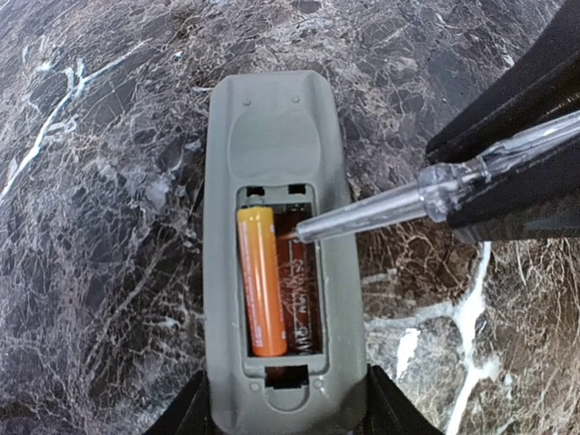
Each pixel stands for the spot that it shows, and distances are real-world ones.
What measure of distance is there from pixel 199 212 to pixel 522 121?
0.105 meters

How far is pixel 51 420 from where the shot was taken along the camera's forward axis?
0.286 ft

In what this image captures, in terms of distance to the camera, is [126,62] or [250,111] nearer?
[250,111]

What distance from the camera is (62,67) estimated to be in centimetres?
14.2

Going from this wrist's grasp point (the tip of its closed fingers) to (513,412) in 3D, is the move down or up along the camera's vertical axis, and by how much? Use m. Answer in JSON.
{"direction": "down", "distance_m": 0.029}

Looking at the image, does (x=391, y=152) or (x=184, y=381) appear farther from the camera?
(x=391, y=152)

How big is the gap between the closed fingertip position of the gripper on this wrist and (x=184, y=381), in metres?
0.038

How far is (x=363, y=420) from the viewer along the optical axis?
0.083 m

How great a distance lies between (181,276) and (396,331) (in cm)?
8.0

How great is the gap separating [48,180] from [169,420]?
12.2 cm

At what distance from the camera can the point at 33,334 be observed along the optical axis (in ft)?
0.322

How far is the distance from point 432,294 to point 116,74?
182 mm

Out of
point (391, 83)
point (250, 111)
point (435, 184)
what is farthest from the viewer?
point (391, 83)

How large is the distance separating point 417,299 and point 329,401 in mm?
52

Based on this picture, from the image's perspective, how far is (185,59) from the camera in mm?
139

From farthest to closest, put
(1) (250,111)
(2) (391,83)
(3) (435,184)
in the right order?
(2) (391,83)
(1) (250,111)
(3) (435,184)

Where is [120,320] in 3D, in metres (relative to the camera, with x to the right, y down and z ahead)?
(-0.061, 0.038, 0.102)

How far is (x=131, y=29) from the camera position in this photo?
0.488 ft

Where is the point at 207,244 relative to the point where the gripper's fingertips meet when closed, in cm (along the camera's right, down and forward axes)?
(-2.6, -4.6, 0.3)

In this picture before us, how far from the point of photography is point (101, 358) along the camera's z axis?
97 mm

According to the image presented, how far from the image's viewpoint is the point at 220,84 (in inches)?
4.50

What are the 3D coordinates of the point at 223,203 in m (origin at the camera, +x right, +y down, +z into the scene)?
(-0.019, -0.005, 0.097)

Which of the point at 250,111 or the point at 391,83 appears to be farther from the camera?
the point at 391,83

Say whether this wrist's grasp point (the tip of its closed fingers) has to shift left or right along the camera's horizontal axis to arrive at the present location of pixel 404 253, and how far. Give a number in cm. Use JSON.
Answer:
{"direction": "right", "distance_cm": 4.4}

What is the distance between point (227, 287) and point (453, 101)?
137mm

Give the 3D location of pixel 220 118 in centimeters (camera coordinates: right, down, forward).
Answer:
(-2.2, -3.7, 10.8)

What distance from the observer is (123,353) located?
0.323 ft
